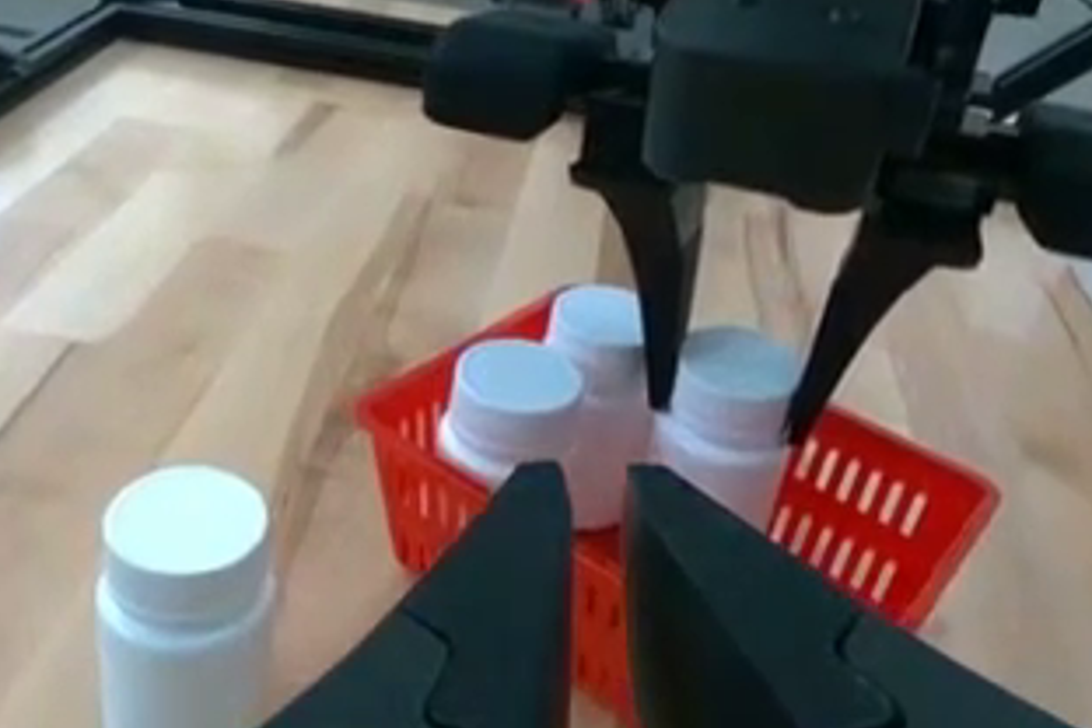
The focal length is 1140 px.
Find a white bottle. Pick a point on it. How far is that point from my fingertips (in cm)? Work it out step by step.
Where the fingertips would meet: pixel (601, 513), depth ≈ 11.0 cm
White bottle: pixel (187, 586), depth ≈ 23.7 cm
Ahead = object depth - fingertip depth = 23.7 - 11.0 = 12.7 cm
Right of the fingertips ≈ -7.5 cm
Down from the fingertips ≈ 3.8 cm
Straight-line distance = √(ahead² + right² + down²) = √(12.7² + (-7.5)² + 3.8²) = 15.2 cm
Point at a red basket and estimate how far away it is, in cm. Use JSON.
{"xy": [880, 509], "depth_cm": 34.1}
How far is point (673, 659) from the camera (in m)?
0.08
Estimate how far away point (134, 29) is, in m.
0.71
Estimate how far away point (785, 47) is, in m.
0.21
